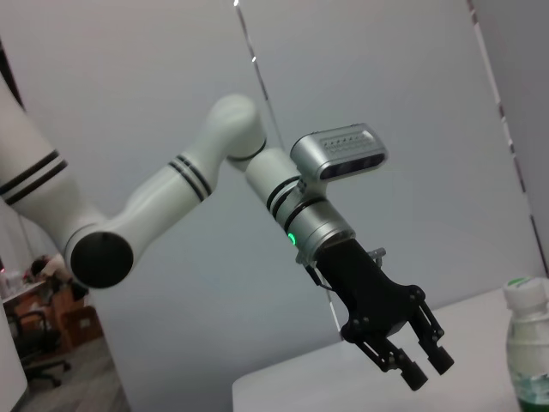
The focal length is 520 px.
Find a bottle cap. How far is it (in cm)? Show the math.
Location: (525, 293)
Endpoints: (522, 277), (528, 308)
Size in pixels = √((528 − 522)² + (308 − 277)²) = 32 px
Real size ≈ 2.7 cm
Depth = focal length × real size ÷ size in pixels = 520 × 2.7 ÷ 32 = 43.9 cm
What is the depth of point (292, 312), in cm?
95.4
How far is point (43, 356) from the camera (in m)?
4.809
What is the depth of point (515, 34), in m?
0.855
